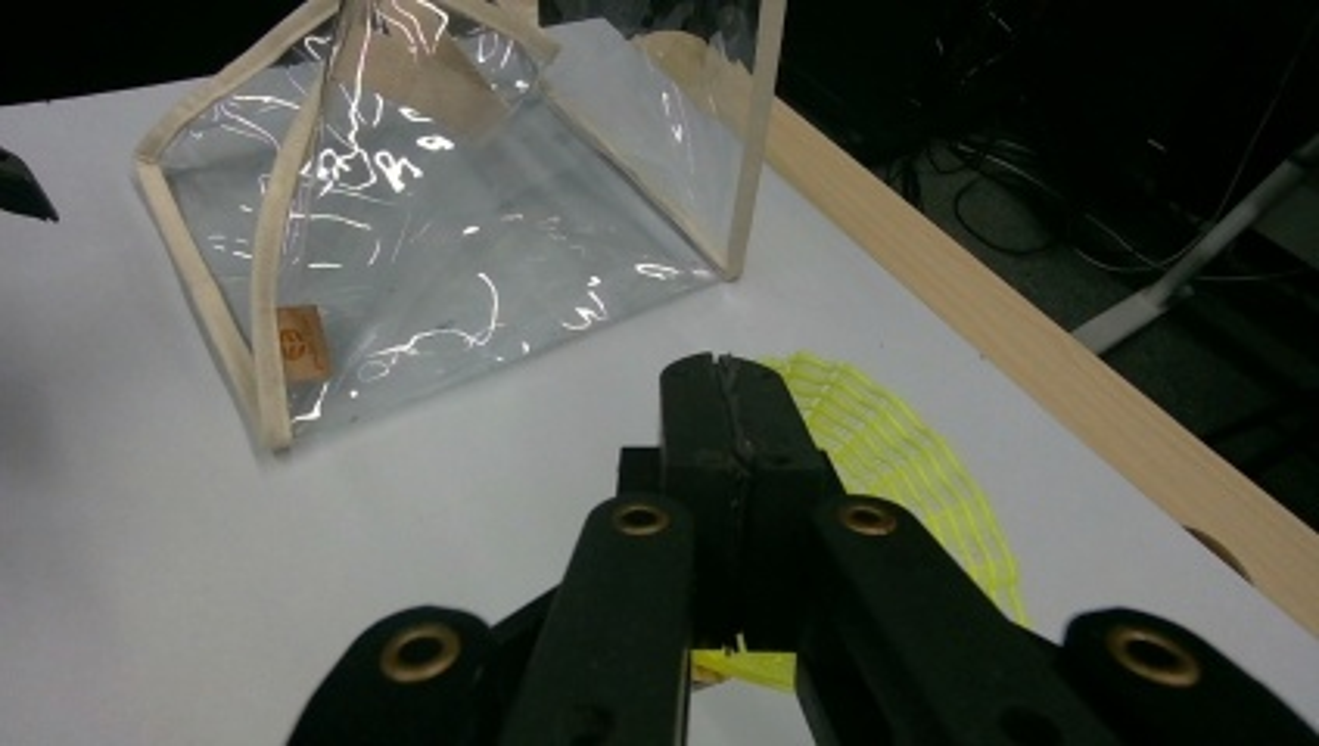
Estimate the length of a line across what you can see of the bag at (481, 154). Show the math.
Real size ≈ 29.6 cm
Edges: (179, 271), (780, 40)
Size in pixels = √((780 - 179)² + (271 - 40)²) = 644 px
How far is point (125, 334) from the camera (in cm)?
29.9
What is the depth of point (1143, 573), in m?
0.30
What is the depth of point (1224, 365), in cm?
137.3
